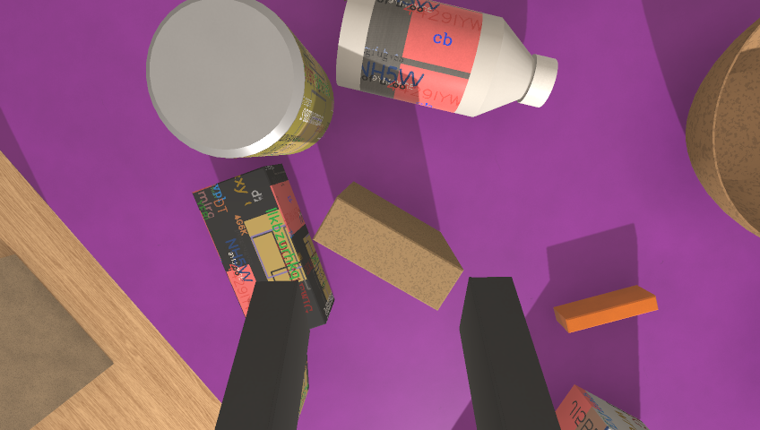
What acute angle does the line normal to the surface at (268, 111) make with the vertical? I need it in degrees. ~0 deg.
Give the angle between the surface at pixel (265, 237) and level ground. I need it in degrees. ~0 deg.
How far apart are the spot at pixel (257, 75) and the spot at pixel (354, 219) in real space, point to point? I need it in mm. ~81 mm.
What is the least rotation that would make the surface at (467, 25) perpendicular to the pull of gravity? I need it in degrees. ~29 deg.
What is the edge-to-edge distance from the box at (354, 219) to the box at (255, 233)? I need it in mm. ~25 mm.
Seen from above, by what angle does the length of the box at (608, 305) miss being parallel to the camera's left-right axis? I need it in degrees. ~17 deg.
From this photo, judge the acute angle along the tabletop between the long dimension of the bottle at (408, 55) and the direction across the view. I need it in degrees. ~13 deg.
